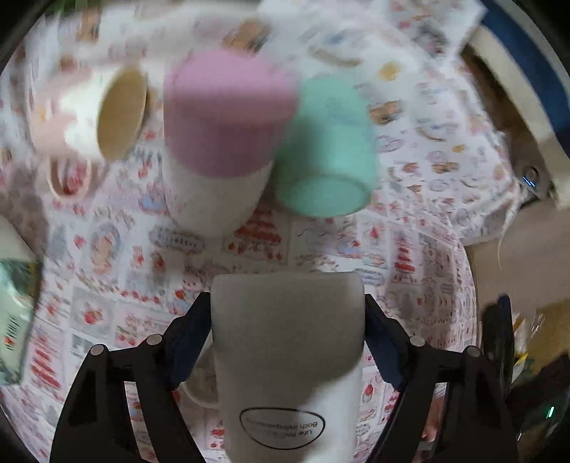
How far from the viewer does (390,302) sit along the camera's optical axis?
20.8 cm

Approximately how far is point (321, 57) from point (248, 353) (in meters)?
0.190

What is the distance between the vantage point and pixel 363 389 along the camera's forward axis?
16.6 cm

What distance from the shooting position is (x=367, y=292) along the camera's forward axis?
200 millimetres

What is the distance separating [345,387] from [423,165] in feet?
0.865

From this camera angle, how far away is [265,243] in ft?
0.583

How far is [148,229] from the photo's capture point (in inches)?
5.74

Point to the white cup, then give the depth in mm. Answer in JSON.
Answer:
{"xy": [289, 356], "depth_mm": 83}

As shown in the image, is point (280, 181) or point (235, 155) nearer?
point (235, 155)

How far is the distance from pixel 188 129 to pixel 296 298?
3.36 inches

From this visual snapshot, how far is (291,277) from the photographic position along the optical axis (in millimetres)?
95

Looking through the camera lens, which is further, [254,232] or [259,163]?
[254,232]

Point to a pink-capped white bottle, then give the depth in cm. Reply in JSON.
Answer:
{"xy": [221, 142], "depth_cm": 8.3}

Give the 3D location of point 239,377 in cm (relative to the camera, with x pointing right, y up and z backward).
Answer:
(-1.9, -6.1, -8.0)

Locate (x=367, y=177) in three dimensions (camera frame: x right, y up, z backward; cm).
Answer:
(5.6, 4.1, -13.8)

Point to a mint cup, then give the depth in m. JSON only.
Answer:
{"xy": [328, 157], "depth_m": 0.127}

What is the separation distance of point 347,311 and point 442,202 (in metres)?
0.334

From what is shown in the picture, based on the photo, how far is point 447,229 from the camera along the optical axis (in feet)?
0.993

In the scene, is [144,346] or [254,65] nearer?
[144,346]

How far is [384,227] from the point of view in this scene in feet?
0.772
